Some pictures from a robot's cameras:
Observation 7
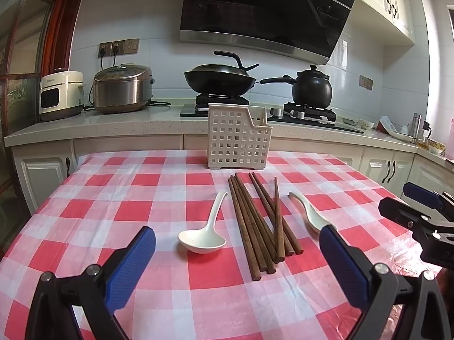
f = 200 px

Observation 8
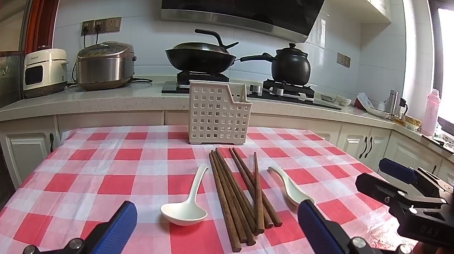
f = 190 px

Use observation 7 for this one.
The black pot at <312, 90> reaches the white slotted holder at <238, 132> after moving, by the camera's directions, 0.352 m left, 0.303 m down and 0.397 m back.
